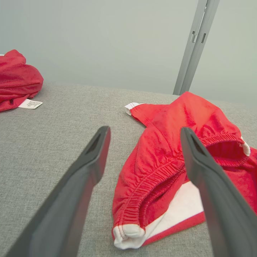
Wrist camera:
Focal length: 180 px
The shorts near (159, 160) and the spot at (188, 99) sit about fourteen centimetres from each other.
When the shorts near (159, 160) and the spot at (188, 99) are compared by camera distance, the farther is the spot at (188, 99).
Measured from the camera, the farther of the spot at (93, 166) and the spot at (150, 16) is the spot at (150, 16).
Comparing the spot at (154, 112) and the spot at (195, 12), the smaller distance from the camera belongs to the spot at (154, 112).
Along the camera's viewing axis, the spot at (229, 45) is sixty-six centimetres out.
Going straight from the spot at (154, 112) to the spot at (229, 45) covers fifty-seven centimetres.
